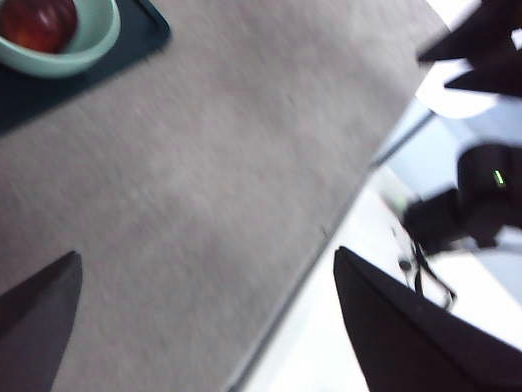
The camera is separated from the plum at (37, 15) by 35.1 cm.
With respect to the fingers, the plum at (37, 15) is located on the left.
The three-part move needed to put the fingertips on the bowl at (97, 32) is 9.8 cm to the left, 3.1 cm up and 29.8 cm forward.
